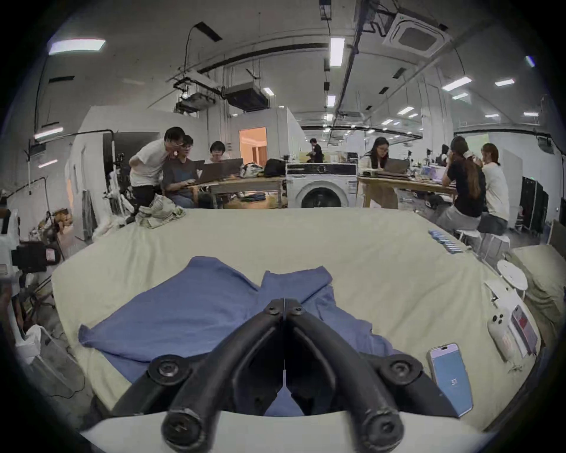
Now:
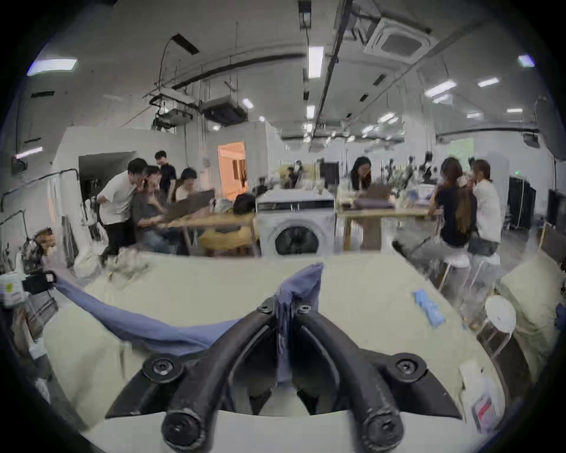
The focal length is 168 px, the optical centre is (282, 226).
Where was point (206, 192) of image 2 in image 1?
[237, 160]
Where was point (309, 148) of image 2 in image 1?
[328, 139]
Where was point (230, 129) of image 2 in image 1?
[252, 115]
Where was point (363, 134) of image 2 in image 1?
[383, 127]
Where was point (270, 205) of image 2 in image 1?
[299, 167]
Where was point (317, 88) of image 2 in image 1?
[337, 78]
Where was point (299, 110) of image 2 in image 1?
[320, 100]
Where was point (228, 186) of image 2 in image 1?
hidden
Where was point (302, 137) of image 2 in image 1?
[321, 127]
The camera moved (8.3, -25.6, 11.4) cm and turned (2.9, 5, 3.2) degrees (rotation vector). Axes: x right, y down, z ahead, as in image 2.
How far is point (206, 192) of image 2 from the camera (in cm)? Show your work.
Same point in image 1: (237, 160)
Lens distortion: too large to triangulate
Depth by eye ≈ 158.4 cm
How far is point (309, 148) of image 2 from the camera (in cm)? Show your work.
Same point in image 1: (328, 139)
Lens distortion: too large to triangulate
Depth by eye ≈ 698.4 cm
